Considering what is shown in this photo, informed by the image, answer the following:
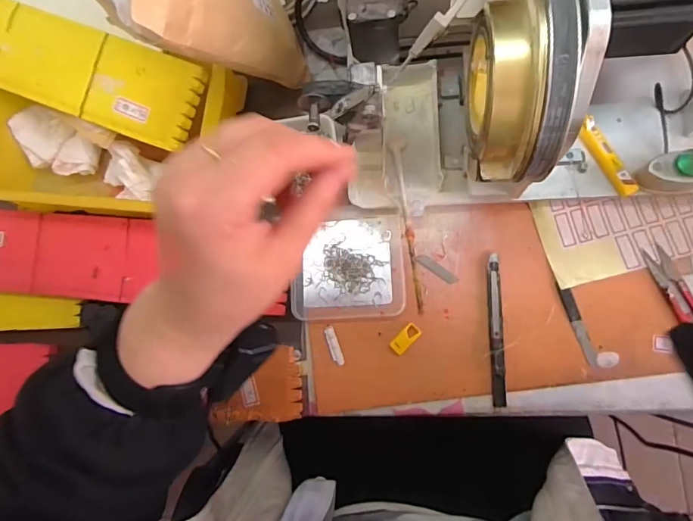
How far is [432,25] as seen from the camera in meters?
0.265

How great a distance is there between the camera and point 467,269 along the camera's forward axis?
1.325 feet

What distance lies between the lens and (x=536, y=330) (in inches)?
15.26

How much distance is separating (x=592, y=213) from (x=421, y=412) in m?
0.240

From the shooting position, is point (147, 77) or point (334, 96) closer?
point (334, 96)

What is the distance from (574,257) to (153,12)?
0.379m

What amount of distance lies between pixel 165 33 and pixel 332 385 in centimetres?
30.1

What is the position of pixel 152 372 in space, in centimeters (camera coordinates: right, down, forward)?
(-10.6, 6.1, 23.7)

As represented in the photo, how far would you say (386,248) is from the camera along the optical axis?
16.38 inches

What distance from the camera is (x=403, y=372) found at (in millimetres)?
396

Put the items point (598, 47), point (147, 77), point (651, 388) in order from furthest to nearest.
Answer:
point (147, 77)
point (651, 388)
point (598, 47)

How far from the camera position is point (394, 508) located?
416mm

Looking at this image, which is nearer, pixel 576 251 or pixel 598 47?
pixel 598 47

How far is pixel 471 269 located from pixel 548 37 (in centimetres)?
22.0

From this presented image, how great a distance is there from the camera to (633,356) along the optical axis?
0.371m

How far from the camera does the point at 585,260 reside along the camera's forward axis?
0.392 meters

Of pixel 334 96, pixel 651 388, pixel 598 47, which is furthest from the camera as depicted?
pixel 651 388

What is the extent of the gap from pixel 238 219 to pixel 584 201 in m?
0.341

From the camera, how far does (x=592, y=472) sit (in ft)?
1.500

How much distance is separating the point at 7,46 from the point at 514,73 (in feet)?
1.515

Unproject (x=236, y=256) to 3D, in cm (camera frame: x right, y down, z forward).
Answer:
(-5.0, -0.2, 19.6)

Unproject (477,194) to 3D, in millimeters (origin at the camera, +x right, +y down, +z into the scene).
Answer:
(115, -57, 379)

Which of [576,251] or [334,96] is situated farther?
[576,251]
